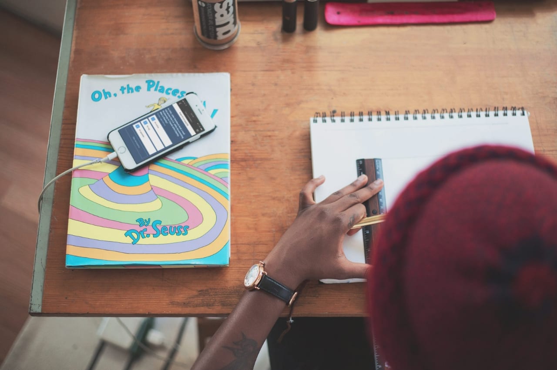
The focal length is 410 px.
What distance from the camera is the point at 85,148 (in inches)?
27.5

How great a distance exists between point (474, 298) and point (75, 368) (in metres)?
1.26

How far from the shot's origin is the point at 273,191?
2.32 feet

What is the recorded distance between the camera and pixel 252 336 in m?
0.60

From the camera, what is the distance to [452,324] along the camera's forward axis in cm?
31

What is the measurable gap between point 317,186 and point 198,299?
27cm

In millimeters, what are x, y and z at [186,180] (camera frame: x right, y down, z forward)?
(-156, -8, 691)

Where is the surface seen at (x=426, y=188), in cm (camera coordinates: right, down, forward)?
(12, 0, 34)

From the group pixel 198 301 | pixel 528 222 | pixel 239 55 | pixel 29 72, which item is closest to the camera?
pixel 528 222

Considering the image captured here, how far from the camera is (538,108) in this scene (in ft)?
2.43

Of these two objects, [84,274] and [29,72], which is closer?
[84,274]

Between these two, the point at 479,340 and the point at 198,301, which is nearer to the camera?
the point at 479,340

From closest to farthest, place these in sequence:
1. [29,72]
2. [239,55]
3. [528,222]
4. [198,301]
1. [528,222]
2. [198,301]
3. [239,55]
4. [29,72]

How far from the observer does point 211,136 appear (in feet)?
2.35

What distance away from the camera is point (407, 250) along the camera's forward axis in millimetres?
332

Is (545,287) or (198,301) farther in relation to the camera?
(198,301)

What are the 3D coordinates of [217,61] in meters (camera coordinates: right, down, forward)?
(-0.12, -0.24, 0.77)

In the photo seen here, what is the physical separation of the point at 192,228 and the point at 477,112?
0.54 m

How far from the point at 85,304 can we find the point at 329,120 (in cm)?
51

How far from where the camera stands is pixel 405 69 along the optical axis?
30.2 inches

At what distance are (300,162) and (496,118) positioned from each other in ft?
1.17

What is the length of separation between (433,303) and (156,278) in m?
0.48

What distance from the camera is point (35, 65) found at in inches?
56.0
